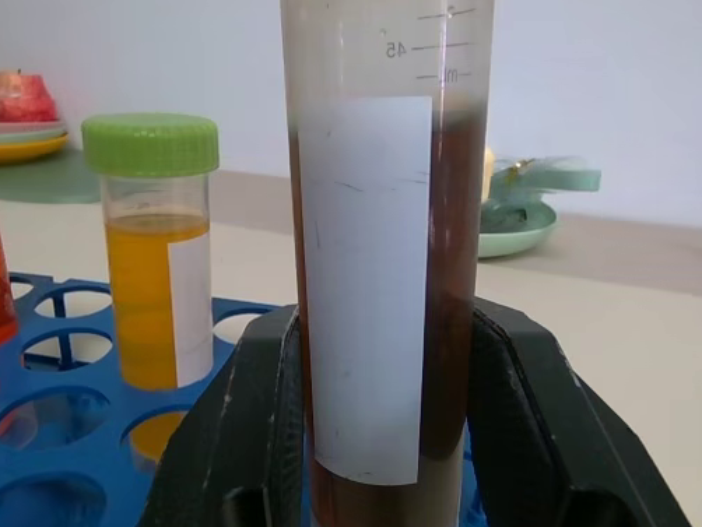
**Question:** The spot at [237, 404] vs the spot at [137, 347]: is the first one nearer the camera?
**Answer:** Yes.

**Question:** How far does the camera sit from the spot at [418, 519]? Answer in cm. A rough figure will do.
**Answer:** About 9 cm.

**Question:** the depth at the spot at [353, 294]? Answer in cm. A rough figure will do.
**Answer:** About 7 cm.

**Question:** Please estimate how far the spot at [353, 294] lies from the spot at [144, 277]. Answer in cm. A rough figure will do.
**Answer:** About 9 cm.

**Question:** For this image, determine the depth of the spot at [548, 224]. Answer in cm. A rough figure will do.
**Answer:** About 43 cm.

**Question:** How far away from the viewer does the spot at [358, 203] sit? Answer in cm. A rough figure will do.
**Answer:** About 7 cm.

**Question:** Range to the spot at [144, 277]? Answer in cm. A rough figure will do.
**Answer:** About 14 cm.

